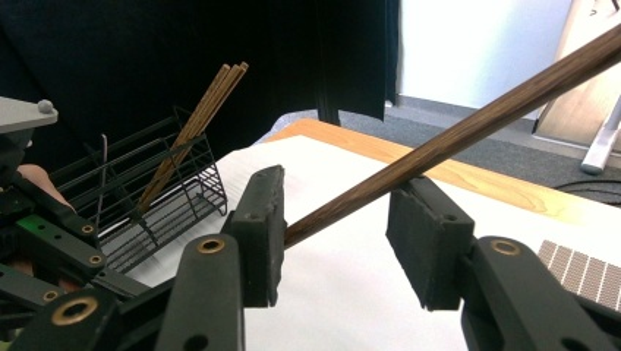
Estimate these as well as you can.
camera depth of the spot at 438,47: 1.647 m
depth order the spot at 84,125 vs the spot at 350,95 - farther: the spot at 350,95
deeper of the spot at 371,272 and the spot at 81,27: the spot at 81,27
further back: the spot at 404,296 or the spot at 448,113: the spot at 448,113
3D dist the spot at 350,95 to the spot at 81,27: 1.072 m
3D dist the spot at 84,125 to the spot at 448,113: 1.714 m
